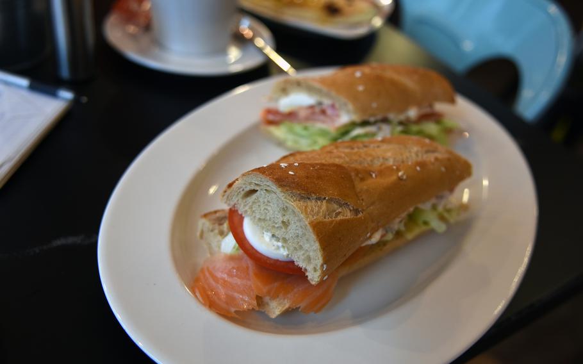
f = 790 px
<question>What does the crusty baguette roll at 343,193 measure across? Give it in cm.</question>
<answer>That'd be about 5 centimetres.</answer>
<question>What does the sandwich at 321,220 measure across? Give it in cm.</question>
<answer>That'd be about 7 centimetres.</answer>
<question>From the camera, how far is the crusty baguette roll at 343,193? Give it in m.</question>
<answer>I'd estimate 0.41 metres.</answer>
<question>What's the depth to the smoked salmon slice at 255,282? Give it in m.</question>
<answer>About 0.40 metres from the camera.</answer>
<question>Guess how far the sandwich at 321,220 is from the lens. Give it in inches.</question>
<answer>Its depth is about 15 inches.</answer>
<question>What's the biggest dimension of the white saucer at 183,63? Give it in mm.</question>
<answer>About 117 millimetres.</answer>
